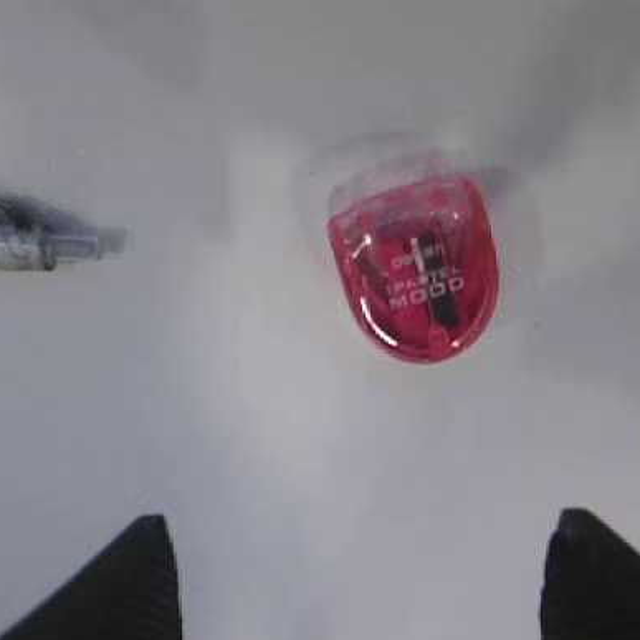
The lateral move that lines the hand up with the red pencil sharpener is 1.4 centimeters to the right.
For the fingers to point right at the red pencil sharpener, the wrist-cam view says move up.
